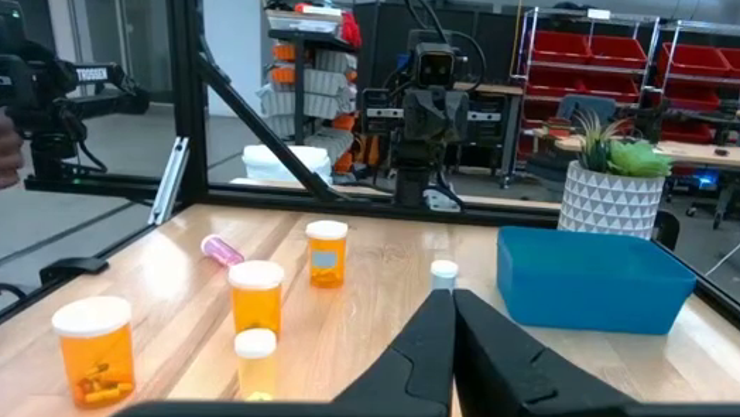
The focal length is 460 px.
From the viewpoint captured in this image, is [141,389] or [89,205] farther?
[89,205]

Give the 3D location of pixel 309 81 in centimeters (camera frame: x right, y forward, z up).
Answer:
(-34.6, 275.6, 74.5)

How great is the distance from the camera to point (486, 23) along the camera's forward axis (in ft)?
12.990

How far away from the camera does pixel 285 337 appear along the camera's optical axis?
1.375ft

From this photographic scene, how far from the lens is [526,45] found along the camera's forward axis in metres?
3.905

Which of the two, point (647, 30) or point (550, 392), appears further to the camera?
point (647, 30)

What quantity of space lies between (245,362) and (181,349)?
12.4 centimetres

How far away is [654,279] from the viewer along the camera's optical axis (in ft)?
1.373

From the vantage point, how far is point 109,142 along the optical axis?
4281 mm

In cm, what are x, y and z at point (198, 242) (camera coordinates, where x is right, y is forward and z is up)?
(-22.7, 62.7, -4.6)

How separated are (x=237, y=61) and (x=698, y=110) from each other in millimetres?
4160

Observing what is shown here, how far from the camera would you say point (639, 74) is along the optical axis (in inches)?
150.38

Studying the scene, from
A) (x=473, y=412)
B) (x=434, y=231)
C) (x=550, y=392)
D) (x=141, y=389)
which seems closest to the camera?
(x=550, y=392)

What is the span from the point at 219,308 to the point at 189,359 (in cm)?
8.5

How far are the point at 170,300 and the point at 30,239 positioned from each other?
2898mm

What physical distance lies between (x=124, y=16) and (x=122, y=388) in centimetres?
567.3

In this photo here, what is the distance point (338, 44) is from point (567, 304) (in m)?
2.621

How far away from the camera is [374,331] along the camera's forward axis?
0.432 meters

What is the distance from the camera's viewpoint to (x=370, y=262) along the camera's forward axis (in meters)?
0.590

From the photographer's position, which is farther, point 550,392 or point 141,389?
point 141,389

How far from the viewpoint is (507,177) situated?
3.883 metres

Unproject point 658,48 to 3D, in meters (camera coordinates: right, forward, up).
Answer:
(2.563, 3.903, 1.419)

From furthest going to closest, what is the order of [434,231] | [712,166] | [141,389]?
[712,166], [434,231], [141,389]
